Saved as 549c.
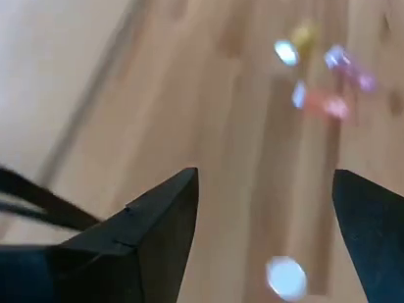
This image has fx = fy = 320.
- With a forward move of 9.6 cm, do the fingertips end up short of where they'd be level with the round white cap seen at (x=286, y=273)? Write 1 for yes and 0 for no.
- 1
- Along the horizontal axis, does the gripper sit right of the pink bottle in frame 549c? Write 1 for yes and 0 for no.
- 0
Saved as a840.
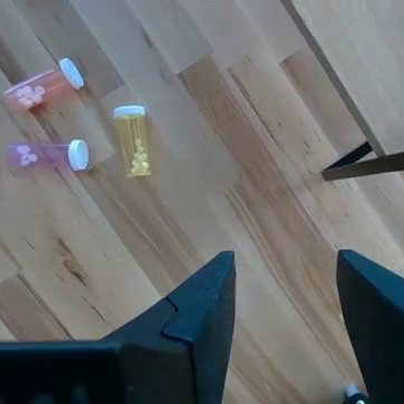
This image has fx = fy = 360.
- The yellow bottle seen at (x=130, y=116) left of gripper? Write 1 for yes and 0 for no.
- 1
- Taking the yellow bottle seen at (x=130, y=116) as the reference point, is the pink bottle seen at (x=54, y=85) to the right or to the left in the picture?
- left
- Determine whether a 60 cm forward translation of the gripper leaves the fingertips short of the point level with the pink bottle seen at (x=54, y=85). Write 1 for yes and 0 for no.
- 0
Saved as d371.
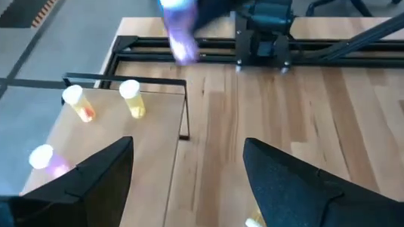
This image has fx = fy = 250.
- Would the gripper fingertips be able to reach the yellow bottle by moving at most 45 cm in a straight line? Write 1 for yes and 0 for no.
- 1
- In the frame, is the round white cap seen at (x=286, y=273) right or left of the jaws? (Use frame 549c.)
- right
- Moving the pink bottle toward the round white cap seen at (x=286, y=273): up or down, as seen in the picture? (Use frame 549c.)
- down
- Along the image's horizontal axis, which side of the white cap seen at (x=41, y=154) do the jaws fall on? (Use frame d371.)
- right
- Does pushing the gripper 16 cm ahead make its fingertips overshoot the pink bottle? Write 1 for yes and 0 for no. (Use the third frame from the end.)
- 0
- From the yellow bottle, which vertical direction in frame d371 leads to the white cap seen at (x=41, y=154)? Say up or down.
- down
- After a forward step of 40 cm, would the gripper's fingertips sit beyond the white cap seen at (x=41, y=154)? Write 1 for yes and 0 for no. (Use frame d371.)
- 1
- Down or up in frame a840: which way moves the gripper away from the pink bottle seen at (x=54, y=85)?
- down
